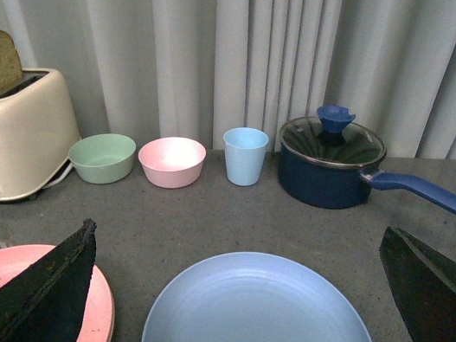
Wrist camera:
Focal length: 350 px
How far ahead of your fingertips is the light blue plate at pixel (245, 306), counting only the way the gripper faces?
about 174 mm
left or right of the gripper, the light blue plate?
right
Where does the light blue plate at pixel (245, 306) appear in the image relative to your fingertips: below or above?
below
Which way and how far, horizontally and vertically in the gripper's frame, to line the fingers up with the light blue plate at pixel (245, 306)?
33 mm to the right / 266 mm down
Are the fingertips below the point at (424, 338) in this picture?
no
